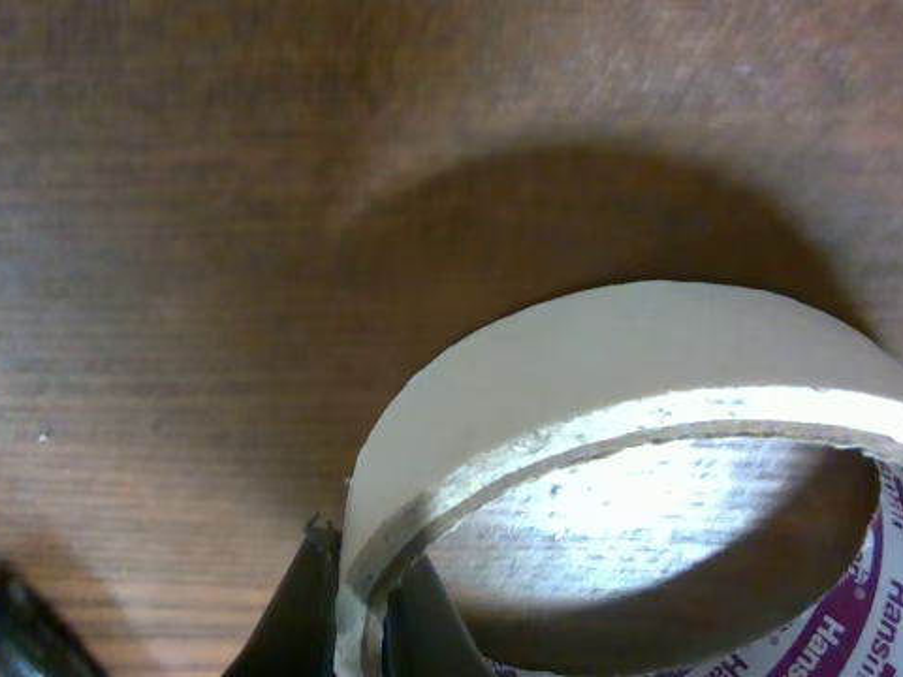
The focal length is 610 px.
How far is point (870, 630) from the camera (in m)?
0.100
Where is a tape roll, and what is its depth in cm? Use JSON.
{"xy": [644, 363], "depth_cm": 6.4}
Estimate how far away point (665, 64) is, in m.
0.067
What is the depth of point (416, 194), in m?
0.076
